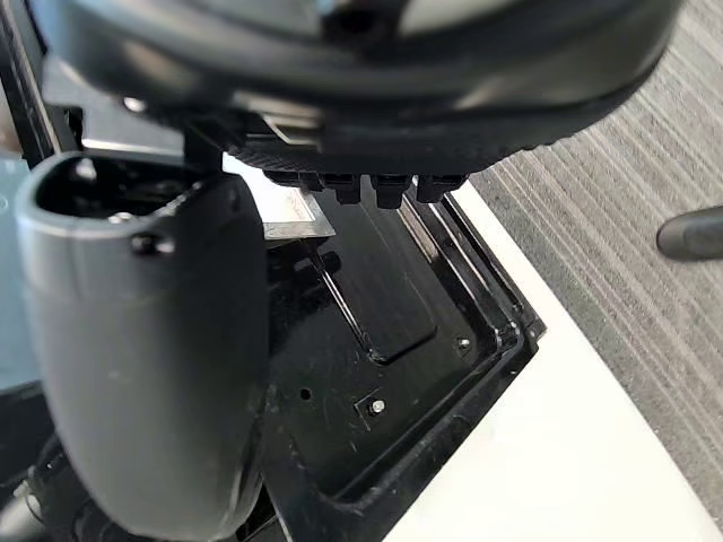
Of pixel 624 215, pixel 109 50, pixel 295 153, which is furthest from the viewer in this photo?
pixel 624 215

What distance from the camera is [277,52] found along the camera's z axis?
3.9cm

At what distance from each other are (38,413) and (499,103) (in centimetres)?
19.6

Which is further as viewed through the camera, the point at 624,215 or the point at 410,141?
the point at 624,215

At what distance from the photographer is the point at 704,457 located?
489mm

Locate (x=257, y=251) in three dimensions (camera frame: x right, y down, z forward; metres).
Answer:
(-0.019, -0.004, 0.060)

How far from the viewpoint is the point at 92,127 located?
0.05 metres

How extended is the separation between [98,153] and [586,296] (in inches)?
25.68

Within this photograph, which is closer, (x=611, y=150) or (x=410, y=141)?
(x=410, y=141)

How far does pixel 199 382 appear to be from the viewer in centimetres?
5.2

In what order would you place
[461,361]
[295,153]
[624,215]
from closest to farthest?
[295,153] → [461,361] → [624,215]

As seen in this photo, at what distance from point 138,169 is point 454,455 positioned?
263mm

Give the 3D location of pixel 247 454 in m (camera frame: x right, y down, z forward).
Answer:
(-0.023, 0.034, 0.065)

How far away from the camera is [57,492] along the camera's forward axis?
0.11 metres

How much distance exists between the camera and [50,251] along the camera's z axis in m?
0.04

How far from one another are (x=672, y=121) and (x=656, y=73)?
72mm

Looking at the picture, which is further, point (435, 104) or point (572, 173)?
point (572, 173)

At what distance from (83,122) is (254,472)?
0.07 metres

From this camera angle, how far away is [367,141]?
56 millimetres

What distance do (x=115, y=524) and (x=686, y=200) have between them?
2.193ft

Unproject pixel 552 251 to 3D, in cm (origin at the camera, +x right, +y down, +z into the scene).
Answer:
(32.1, -4.3, 58.3)

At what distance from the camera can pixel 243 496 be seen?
6.9 cm

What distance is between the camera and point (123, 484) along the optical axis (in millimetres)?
54
